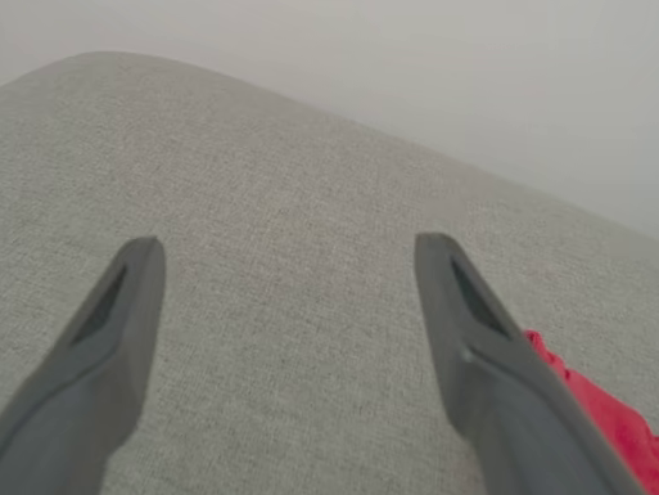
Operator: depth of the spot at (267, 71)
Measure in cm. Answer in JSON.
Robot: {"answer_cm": 65.7}
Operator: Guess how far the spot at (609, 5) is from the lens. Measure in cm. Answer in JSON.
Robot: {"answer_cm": 56.5}
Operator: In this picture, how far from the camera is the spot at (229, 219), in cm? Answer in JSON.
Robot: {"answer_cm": 32.4}
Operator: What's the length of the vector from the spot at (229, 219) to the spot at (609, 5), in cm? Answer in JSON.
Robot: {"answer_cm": 44.3}
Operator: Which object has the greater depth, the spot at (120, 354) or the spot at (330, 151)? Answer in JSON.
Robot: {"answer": "spot at (330, 151)"}
